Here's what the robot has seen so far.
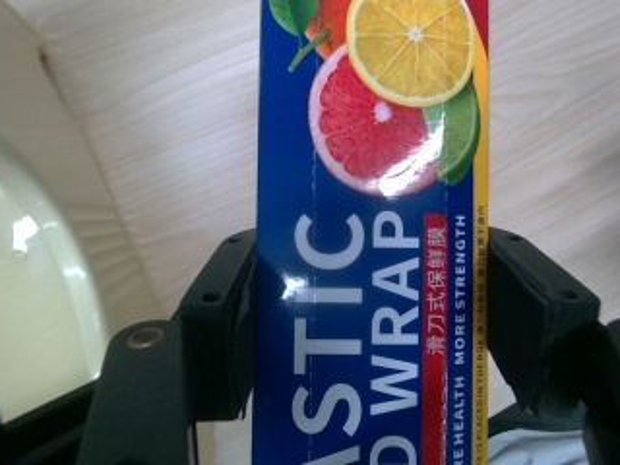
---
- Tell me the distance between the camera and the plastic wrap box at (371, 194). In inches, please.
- Looks like 3.5 in.
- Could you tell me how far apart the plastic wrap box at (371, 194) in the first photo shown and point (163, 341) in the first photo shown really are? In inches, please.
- My estimate is 1.9 in.
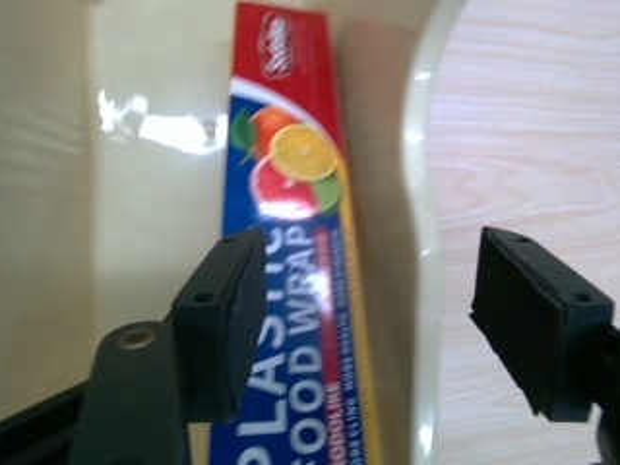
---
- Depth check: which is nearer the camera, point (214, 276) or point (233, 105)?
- It looks like point (214, 276) is nearer.
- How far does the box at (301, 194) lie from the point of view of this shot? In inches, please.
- The box at (301, 194) sits about 6.6 in away.
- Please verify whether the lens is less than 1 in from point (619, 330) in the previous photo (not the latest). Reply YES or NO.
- NO
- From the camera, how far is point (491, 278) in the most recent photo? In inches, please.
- It's 3.6 in away.
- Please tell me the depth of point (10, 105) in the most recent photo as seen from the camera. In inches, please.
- Around 6.9 in.
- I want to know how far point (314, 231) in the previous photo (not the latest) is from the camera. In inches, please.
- About 3.5 in.
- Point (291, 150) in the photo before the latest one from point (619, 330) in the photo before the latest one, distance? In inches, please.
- About 2.7 in.
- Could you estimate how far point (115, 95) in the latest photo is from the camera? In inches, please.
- Roughly 10.2 in from the viewpoint.
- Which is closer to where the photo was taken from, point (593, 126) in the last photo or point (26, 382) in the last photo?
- Closer: point (26, 382) in the last photo
